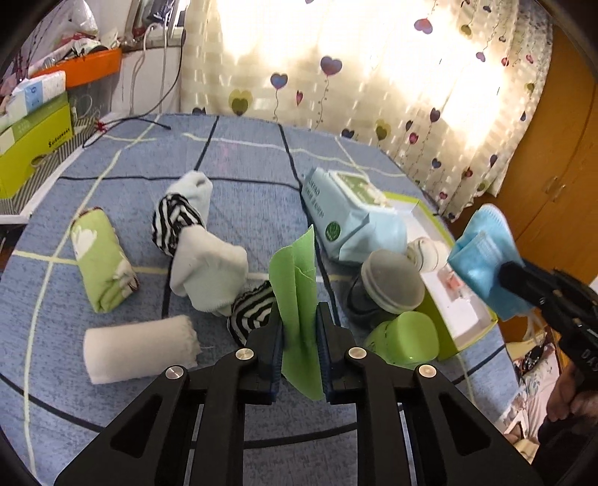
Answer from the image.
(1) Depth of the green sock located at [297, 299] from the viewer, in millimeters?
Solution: 108
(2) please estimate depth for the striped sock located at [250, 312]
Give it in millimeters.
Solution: 185
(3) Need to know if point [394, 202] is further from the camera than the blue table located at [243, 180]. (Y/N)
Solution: Y
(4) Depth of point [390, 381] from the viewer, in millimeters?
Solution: 62
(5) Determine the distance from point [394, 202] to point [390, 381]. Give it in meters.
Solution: 0.386
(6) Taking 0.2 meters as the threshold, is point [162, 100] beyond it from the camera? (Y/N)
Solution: Y
